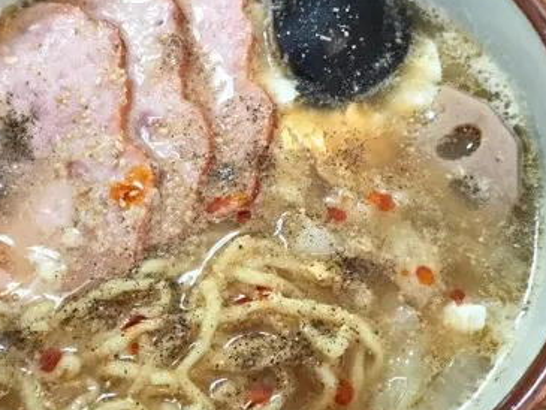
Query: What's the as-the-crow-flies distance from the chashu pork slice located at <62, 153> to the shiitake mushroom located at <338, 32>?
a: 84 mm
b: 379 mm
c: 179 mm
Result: a
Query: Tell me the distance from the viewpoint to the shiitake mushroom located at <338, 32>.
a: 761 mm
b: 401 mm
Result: b
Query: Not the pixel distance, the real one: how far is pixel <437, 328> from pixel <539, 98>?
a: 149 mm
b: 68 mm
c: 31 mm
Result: b
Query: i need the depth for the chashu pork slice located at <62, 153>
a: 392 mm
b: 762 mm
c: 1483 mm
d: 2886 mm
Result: a
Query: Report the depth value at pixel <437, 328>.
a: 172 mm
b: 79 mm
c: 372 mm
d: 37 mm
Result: c
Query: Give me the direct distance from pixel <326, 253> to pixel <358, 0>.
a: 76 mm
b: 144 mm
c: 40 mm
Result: a
